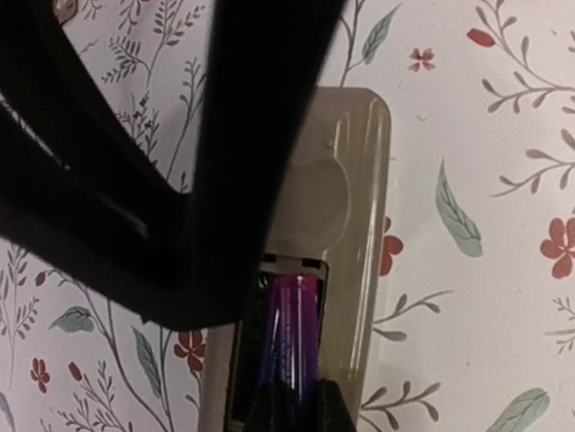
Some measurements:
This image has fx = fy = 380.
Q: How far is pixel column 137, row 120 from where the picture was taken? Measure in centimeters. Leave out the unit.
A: 15.8
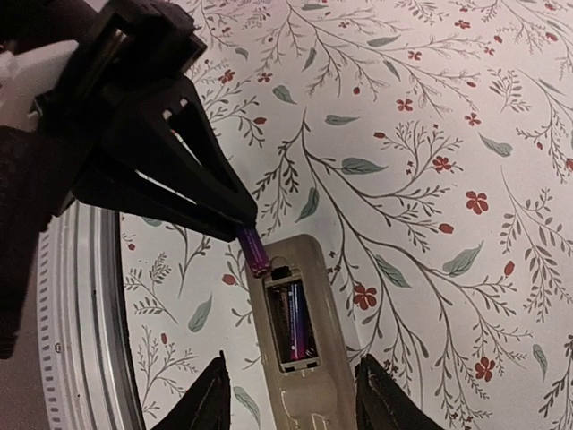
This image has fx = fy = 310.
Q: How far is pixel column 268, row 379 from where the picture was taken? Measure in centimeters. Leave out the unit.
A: 15.3
